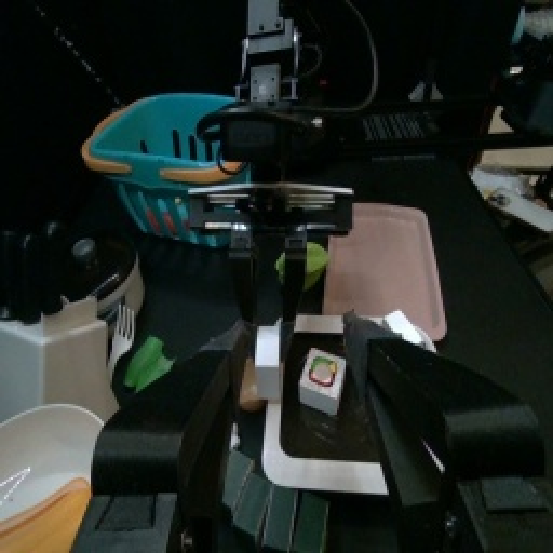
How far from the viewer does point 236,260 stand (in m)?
0.272

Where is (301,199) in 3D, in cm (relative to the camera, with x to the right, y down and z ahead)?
(2.0, -5.1, 29.2)

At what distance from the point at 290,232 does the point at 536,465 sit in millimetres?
233

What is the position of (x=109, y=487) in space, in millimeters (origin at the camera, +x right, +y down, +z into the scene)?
(-32, 29, 63)

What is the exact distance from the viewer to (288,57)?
291 millimetres

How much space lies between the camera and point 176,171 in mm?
458

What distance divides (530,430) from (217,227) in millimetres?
261

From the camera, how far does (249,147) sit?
0.811ft

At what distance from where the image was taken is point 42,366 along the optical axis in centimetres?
29.3

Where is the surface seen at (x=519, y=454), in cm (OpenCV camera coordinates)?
(4.2, 2.3, 5.8)

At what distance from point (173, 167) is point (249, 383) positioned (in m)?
0.245

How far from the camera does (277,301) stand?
1.583 feet

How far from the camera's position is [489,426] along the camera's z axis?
59mm

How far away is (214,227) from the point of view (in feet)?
0.968

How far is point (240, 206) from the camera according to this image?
0.959ft
